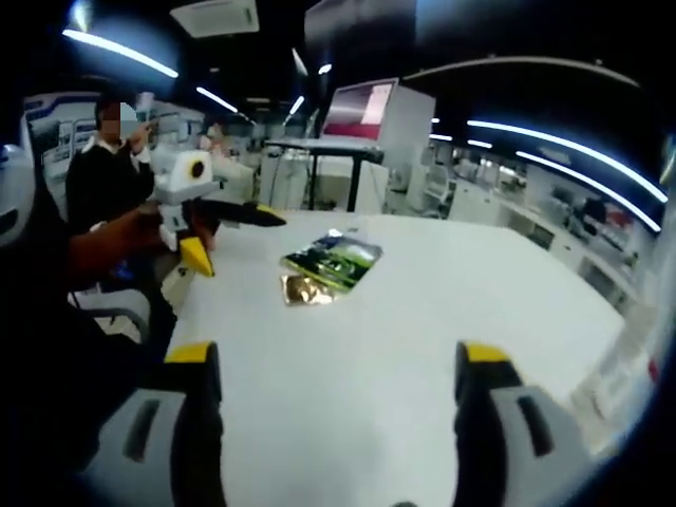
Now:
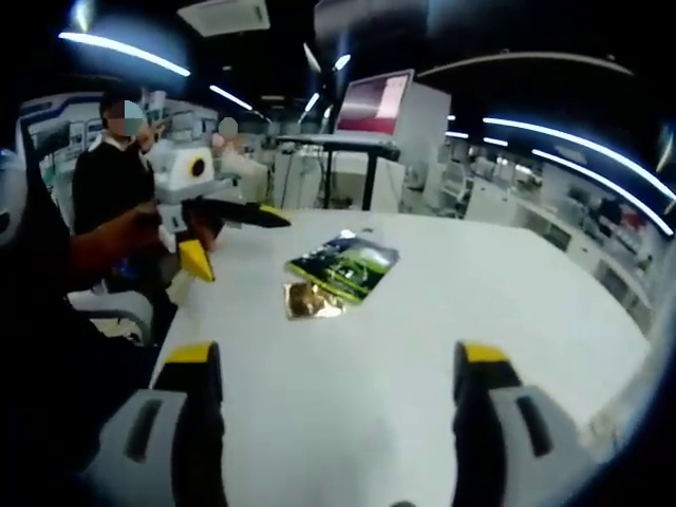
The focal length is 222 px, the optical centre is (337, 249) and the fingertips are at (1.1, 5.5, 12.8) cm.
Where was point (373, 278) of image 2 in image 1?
[359, 271]
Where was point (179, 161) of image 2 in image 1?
[179, 163]
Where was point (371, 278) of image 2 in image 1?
[357, 271]
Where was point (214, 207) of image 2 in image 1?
[213, 207]
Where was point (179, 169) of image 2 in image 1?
[179, 171]
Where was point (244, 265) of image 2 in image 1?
[242, 261]
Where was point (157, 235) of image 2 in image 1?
[159, 234]
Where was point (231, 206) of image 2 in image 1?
[229, 206]
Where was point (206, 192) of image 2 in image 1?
[204, 193]
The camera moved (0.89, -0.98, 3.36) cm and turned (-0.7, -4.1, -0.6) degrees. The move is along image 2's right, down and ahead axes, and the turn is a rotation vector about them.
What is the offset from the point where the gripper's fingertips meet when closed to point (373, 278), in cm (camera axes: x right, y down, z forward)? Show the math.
In image 1: (359, 271)
Lens distortion: small
With the camera's turn undone = (359, 271) rotated by (0.7, 4.1, 0.6) degrees = (375, 269)
Disparity in y = 269 - 278 = -9 px, too small to triangulate
Depth by eye: about 29.5 cm
Right of the camera = (x - centre x) * depth / focal length = (373 - 337) * 29.5 / 222 = 4.8 cm
Down from the camera = (y - centre y) * depth / focal length = (278 - 249) * 29.5 / 222 = 3.9 cm
From the fingertips = (right, down, depth) - fingertips = (4.8, 3.9, 29.5) - (1.1, 5.5, 12.8) = (3.7, -1.6, 16.7) cm
Between the fingers? no
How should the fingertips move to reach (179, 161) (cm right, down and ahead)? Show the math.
In image 1: (179, 163)
Lens distortion: too large to triangulate
Depth by eye: about 19.1 cm
Right of the camera: about -18.0 cm
Down from the camera: about -10.1 cm
From the fingertips = (right, down, depth) - fingertips = (-18.0, -10.1, 19.1) - (1.1, 5.5, 12.8) = (-19.1, -15.6, 6.3) cm
Between the fingers? no
